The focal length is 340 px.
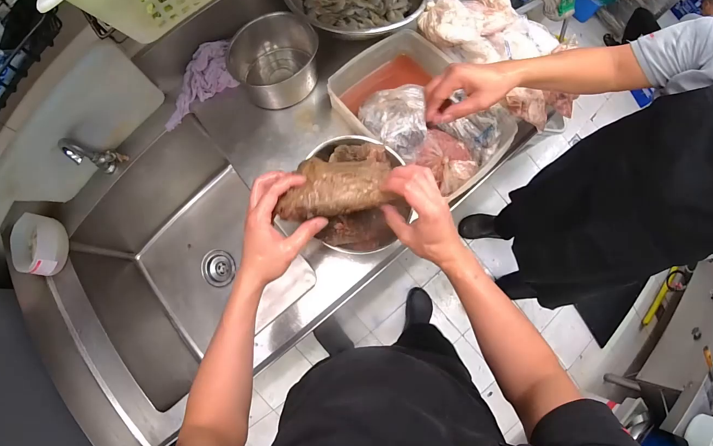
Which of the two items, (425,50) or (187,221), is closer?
(425,50)

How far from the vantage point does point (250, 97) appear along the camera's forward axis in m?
0.686

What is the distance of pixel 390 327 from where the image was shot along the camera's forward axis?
1.412 metres

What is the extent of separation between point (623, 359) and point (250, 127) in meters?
2.251

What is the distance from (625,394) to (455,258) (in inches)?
69.96

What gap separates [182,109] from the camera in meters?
0.697

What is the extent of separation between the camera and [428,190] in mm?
427

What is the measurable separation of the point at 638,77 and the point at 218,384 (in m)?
0.848

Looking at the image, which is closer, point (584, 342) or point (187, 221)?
point (187, 221)

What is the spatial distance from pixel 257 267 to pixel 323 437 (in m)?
0.223

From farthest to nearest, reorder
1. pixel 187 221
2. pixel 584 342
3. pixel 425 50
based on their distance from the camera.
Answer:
pixel 584 342 → pixel 187 221 → pixel 425 50

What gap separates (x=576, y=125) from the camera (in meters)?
1.699

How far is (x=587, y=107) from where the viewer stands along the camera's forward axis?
5.326 feet

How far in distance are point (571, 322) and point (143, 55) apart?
6.619ft

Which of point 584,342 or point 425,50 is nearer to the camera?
point 425,50

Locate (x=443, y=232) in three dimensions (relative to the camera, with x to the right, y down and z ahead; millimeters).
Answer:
(114, 12, 428)

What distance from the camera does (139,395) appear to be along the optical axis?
58.8 centimetres

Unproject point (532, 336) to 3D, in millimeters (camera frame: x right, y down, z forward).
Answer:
(230, 148, 378)

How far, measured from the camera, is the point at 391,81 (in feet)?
2.526

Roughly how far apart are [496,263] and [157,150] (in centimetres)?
146.1

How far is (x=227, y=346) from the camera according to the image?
39.1 centimetres

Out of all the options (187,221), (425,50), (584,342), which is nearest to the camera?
(425,50)

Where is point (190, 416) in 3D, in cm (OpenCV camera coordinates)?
(-21.6, 24.3, 33.6)
